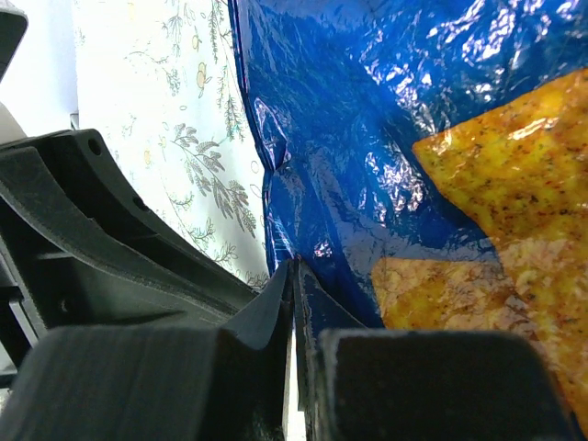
<question>Need depth of point (429, 53) from the camera.</question>
<answer>About 90 mm</answer>
<question>Point (530, 235) is how far from the camera?</question>
<answer>About 82 mm</answer>
<question>depth from camera for point (312, 158)</question>
<answer>About 132 mm</answer>
<question>For the log: distance between point (342, 52) and point (530, 235)?</question>
<answer>About 75 mm</answer>
<question>Distance of point (296, 13) from the lens?</question>
<answer>About 123 mm</answer>
<question>Along the viewing direction, how far away is point (260, 167)?</question>
<answer>About 166 mm</answer>
